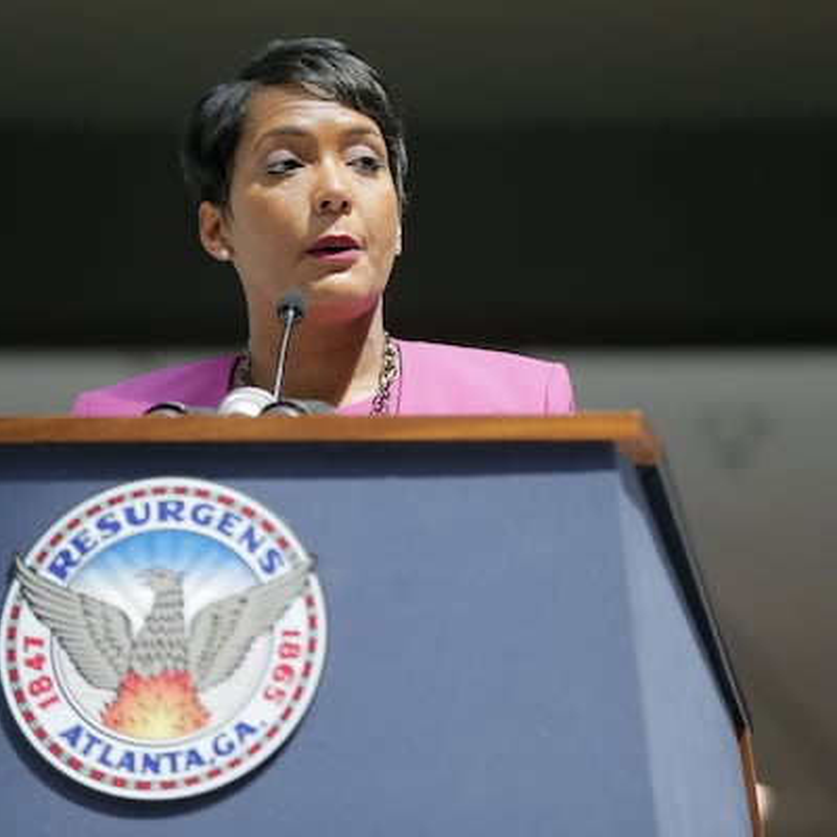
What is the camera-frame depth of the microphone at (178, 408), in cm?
599.9
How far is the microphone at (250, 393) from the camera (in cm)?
607.8
